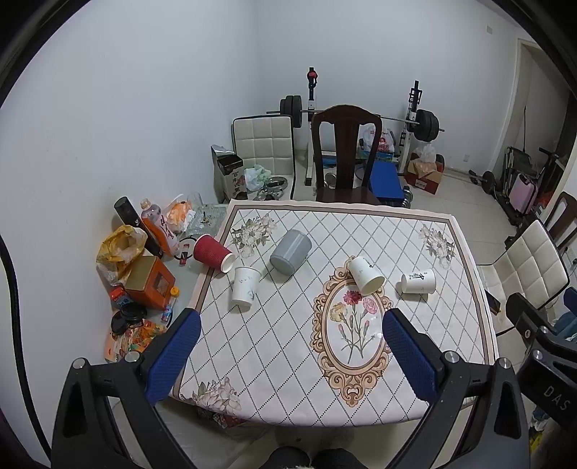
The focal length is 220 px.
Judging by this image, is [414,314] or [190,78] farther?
[190,78]

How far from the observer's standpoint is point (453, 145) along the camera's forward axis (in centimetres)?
197.3

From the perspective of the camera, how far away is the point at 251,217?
78.1 centimetres

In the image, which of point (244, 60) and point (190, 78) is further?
point (244, 60)

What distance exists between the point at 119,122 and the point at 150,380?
0.77 metres

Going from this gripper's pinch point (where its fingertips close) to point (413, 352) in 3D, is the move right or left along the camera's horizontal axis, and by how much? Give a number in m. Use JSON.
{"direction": "right", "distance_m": 0.056}

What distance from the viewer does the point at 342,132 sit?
1154 mm

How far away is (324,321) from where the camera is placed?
1.724ft

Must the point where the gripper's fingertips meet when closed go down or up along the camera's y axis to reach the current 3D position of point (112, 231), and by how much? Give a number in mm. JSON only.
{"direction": "up", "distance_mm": 75}

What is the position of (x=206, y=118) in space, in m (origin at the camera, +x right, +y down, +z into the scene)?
(-0.448, -0.678, 0.998)

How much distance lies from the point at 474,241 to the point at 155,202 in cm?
239.7

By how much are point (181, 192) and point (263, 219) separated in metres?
0.45

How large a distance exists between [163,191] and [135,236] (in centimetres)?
31.7

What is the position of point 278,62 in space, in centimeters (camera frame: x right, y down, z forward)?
(-11.0, -178.7, 163.4)

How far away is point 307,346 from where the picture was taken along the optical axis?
0.49 meters

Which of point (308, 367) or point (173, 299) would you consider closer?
point (308, 367)

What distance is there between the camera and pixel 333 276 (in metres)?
0.61

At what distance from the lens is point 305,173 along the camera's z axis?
2.24 meters

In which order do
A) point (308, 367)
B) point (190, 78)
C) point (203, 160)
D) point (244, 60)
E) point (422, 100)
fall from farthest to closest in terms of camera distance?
point (422, 100) → point (244, 60) → point (203, 160) → point (190, 78) → point (308, 367)

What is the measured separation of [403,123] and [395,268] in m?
2.13

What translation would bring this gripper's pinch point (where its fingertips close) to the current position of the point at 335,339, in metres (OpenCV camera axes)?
(0.110, 0.193, 0.362)

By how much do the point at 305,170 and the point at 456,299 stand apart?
204.0 cm

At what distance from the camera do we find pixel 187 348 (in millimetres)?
99

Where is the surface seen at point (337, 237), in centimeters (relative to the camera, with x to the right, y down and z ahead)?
(15.3, -2.4, 69.9)

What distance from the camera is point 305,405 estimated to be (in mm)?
394

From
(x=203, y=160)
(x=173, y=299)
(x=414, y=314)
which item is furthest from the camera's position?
(x=203, y=160)

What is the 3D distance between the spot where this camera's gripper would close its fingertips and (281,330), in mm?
426
